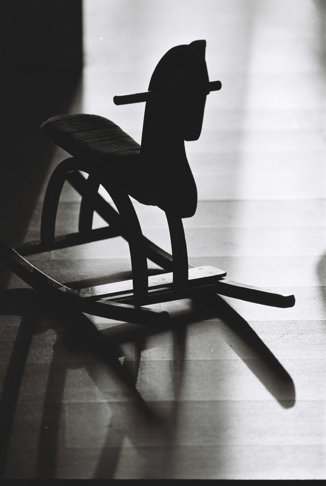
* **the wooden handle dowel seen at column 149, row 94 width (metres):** 0.019
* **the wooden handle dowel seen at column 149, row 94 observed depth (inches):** 69.2
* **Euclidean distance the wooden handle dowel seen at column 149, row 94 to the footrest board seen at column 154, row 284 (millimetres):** 402
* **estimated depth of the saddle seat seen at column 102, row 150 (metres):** 1.859
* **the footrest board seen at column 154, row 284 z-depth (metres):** 1.920
